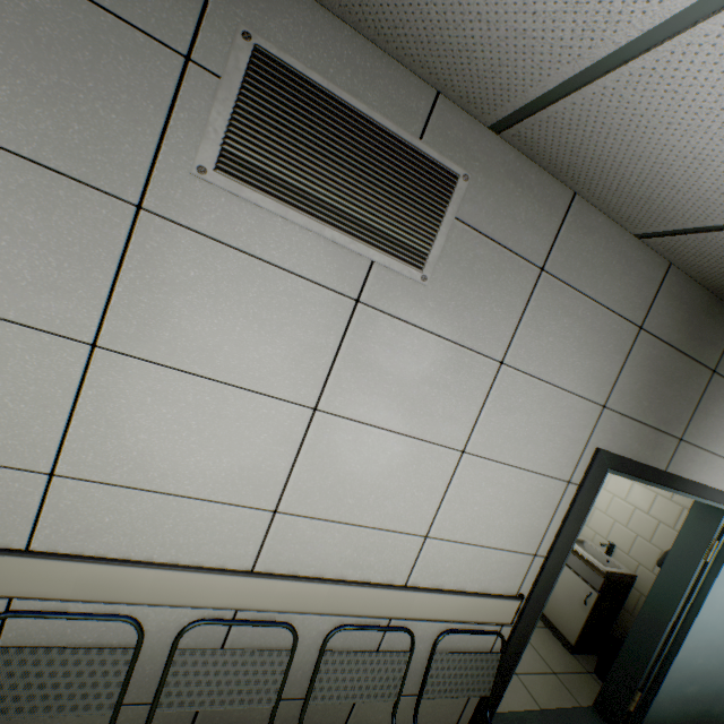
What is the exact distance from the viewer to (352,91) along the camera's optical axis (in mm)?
1315

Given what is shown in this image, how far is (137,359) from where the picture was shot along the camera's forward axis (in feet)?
4.19

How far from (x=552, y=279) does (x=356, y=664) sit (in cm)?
214

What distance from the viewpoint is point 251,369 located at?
1.41 m

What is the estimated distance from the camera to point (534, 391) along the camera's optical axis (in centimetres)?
190

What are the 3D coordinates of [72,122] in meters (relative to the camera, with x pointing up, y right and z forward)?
(0.72, -0.87, 1.09)

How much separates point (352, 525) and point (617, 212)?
1.95 metres

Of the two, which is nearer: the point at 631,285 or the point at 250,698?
the point at 250,698

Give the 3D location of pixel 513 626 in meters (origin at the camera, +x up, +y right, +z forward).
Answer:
(-1.65, 0.94, 2.26)

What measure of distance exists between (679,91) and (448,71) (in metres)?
0.69

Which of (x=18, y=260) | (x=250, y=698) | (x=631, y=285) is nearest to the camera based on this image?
(x=18, y=260)

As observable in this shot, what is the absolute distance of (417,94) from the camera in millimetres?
1392

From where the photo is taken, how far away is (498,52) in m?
1.13

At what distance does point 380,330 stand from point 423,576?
1.36 meters

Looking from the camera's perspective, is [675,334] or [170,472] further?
[675,334]

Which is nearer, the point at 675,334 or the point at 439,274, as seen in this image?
the point at 439,274

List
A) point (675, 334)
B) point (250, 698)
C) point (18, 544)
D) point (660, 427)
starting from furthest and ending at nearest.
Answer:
1. point (660, 427)
2. point (675, 334)
3. point (250, 698)
4. point (18, 544)

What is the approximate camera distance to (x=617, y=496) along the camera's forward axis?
4.20 m

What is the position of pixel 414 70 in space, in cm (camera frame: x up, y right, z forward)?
(107, 19, 133)

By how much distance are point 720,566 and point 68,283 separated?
4.40 metres

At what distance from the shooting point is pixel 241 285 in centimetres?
134

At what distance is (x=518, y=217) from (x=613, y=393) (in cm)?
121

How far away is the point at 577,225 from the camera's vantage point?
1764mm
